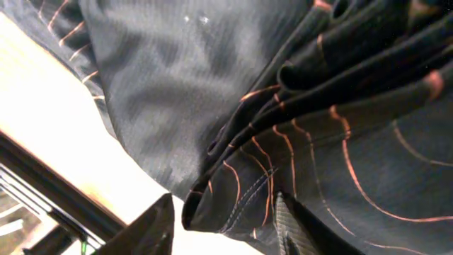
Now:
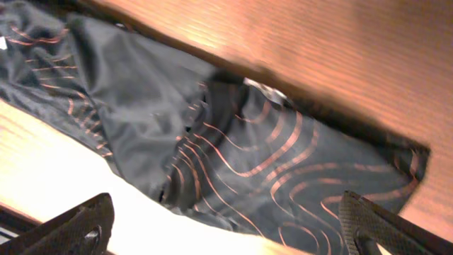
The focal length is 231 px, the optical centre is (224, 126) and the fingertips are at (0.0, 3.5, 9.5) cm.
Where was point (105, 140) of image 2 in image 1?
[94, 67]
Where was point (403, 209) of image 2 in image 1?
out of view
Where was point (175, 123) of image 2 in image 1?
[244, 50]
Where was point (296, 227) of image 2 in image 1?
out of view
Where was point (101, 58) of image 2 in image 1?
out of view
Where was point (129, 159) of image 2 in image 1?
[135, 116]
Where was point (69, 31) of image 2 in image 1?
out of view
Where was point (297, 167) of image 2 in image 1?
out of view
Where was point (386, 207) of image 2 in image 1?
out of view
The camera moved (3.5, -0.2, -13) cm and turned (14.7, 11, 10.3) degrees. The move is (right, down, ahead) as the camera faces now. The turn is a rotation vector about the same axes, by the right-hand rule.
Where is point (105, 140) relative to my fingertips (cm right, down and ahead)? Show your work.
Same point in image 1: (94, 67)
Lens distortion: small
Corrected for the turn = (94, 67) rotated by (-14.7, -11, -10.3) degrees = (27, 155)
Shift in x = 27 - 105 = -78 px
Pixels from centre = 27 - 224 = -197 px
Depth = (focal length * move right - pixels from centre * move ahead) / shift = (231 * 3.5 - (-197) * (-13)) / (-78) = (808.5 - 2561) / (-78) = -1752.5 / (-78) = 22.5 cm
Right of the camera ≈ -11.8 cm
Down from the camera ≈ 1.3 cm
From the fingertips = (right, down, depth) - fingertips = (-11.8, 1.3, 22.5) - (0.0, 3.5, 9.5) = (-11.8, -2.2, 13.0) cm
Would the fingertips close on that exact spot? no
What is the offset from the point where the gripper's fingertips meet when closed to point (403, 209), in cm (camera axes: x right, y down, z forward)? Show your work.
Same point in image 1: out of view, so can't triangulate
Depth by eye ≈ 20.1 cm
Right of the camera ≈ 15.9 cm
Down from the camera ≈ 7.3 cm
From the fingertips = (right, down, depth) - fingertips = (15.9, 7.3, 20.1) - (0.0, 3.5, 9.5) = (15.9, 3.8, 10.6) cm
Would the fingertips close on that exact spot? no
